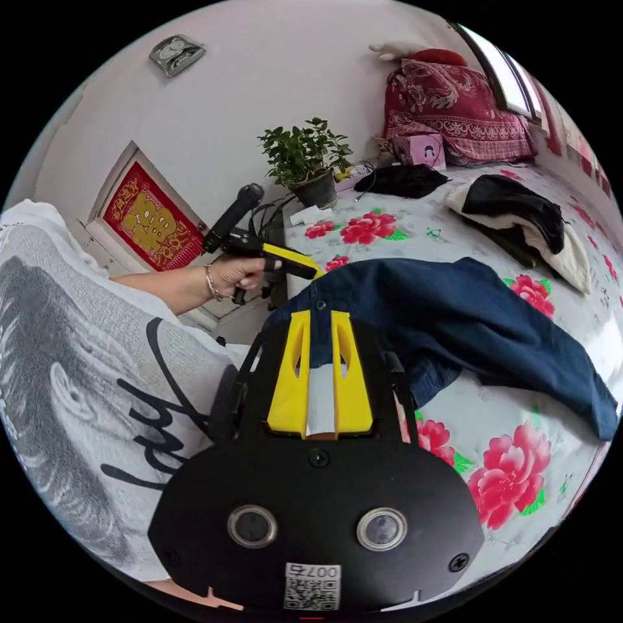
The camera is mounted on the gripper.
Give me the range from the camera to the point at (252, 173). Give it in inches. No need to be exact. 36 in or so.
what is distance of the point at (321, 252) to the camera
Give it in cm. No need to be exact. Somewhere near 57 cm.
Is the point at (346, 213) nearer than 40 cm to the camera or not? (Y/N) N.
